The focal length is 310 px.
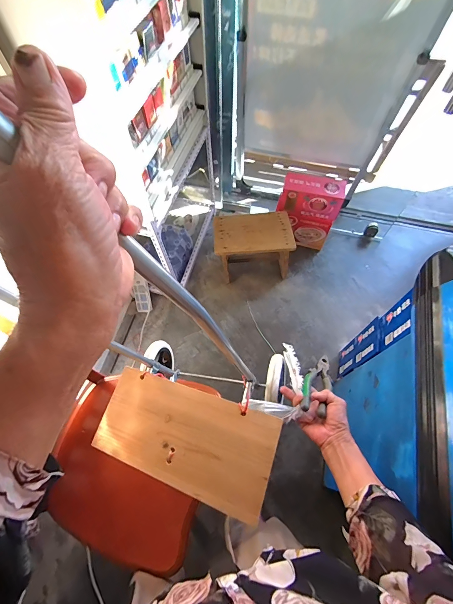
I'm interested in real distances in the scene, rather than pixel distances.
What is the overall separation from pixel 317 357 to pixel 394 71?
113.1cm

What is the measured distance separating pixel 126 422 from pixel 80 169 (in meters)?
0.59

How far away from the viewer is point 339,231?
5.331ft

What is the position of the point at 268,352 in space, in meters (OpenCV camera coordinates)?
(0.189, 0.226, 1.371)

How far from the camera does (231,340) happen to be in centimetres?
142.4

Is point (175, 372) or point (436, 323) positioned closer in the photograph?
point (436, 323)

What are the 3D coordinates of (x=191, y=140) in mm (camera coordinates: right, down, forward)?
(-135, -623, 1184)

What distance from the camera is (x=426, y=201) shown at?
1842 mm

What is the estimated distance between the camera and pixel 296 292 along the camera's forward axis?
4.994ft

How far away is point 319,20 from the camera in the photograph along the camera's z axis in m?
1.01

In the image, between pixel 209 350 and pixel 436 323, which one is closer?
pixel 436 323

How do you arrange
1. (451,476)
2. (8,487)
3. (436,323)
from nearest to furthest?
(8,487), (451,476), (436,323)

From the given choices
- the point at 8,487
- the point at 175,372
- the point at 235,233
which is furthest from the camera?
the point at 235,233

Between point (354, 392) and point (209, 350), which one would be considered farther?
point (209, 350)

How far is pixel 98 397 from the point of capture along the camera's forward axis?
35.84 inches

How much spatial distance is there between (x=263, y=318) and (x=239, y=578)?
3.880ft

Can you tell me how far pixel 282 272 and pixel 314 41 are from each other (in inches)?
34.77

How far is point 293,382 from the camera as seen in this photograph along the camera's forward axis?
2.002 ft

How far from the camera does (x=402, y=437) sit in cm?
66.2

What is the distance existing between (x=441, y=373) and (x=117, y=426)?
612 mm

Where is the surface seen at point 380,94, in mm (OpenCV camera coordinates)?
(602, -812, 1202)

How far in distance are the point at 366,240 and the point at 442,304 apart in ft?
3.74

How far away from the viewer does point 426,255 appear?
151.9 cm
